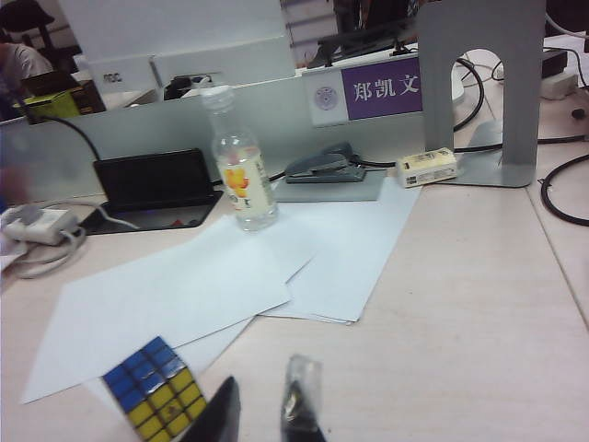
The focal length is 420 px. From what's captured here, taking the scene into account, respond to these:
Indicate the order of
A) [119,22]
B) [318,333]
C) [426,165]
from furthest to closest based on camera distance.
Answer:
[119,22]
[426,165]
[318,333]

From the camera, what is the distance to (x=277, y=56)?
2.581 feet

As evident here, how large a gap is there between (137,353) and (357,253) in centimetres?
27.9

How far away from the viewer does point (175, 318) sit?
19.86 inches

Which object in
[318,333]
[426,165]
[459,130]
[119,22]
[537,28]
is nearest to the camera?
[318,333]

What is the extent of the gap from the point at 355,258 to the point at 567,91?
1.943 feet

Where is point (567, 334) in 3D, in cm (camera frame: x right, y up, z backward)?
(23.8, -10.2, -37.3)

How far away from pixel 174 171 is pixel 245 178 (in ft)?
0.76

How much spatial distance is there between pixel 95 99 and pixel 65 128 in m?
0.37

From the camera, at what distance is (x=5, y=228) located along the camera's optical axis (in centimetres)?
71.7

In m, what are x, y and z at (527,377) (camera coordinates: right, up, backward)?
(0.189, -0.130, -0.348)

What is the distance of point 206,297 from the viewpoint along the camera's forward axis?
1.719 ft

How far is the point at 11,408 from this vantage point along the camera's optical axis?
0.44 m

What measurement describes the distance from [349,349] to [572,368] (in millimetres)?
188

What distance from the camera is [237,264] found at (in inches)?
22.42

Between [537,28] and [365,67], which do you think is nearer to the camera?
[537,28]

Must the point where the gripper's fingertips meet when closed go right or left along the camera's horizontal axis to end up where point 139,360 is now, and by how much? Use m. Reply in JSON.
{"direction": "left", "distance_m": 0.133}

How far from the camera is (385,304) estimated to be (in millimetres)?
450

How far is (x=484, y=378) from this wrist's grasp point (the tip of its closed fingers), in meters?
0.32

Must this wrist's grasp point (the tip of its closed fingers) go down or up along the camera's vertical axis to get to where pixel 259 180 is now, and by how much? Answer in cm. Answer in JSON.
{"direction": "up", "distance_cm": 9.4}

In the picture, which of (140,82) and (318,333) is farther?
(140,82)

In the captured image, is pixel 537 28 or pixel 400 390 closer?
pixel 400 390

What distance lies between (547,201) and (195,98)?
55.6 cm

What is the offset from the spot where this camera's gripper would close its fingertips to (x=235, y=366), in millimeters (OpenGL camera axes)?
(-56, -112, -328)

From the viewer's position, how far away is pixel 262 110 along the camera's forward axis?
2.319 ft

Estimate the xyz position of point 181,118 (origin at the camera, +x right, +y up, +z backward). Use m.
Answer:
(-0.209, 0.179, -0.744)

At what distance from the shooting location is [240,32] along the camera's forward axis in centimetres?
78.5
